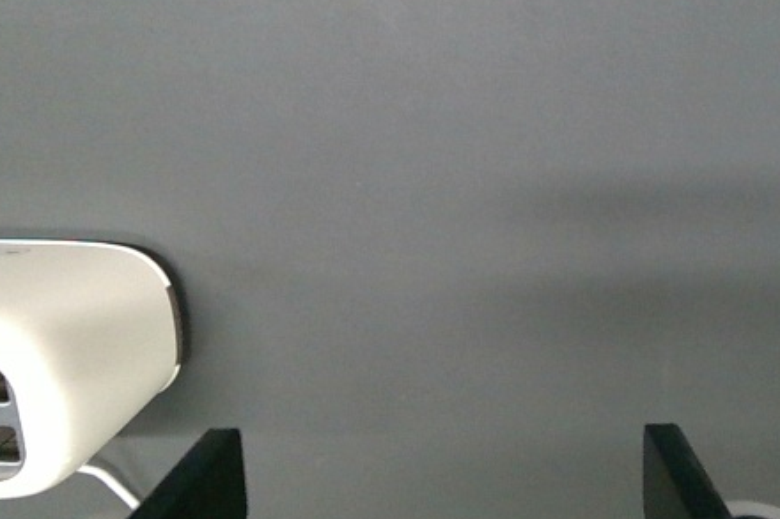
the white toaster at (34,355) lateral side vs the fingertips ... left
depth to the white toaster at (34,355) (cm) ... 41.9
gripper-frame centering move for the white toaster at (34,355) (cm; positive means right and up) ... [-27.0, -4.8]
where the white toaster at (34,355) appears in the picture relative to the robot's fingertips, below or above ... above
